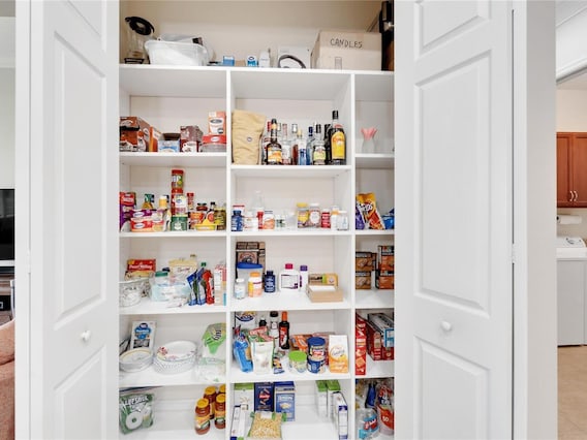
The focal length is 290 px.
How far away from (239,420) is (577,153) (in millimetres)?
4226

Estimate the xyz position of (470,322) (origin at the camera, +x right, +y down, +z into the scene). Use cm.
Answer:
(60, 35, 103)

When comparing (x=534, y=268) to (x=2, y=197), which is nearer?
(x=534, y=268)

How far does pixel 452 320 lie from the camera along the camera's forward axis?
3.53 feet

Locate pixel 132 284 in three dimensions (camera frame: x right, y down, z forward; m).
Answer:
(-0.85, 0.34, 1.52)

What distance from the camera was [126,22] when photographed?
1.57 m

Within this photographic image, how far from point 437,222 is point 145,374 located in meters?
1.57

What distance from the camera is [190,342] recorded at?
1729mm

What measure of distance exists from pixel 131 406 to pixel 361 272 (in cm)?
148

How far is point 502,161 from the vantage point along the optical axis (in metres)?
0.96

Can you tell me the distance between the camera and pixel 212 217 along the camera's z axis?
1542 mm

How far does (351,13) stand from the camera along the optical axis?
1.92m

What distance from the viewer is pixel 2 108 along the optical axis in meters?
2.06

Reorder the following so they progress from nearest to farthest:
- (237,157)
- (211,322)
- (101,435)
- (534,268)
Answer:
(534,268) < (101,435) < (237,157) < (211,322)

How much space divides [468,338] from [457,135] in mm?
704

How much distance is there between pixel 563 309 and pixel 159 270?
12.3 feet

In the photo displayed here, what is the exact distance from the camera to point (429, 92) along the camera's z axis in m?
1.15

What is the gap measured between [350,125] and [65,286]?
139 cm

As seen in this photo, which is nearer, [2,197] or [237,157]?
[237,157]

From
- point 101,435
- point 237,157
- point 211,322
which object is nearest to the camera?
point 101,435

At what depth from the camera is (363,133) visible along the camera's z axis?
174 centimetres

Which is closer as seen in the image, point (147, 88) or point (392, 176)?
point (147, 88)

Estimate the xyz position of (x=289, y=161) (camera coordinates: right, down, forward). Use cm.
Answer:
(-2, -32, 159)
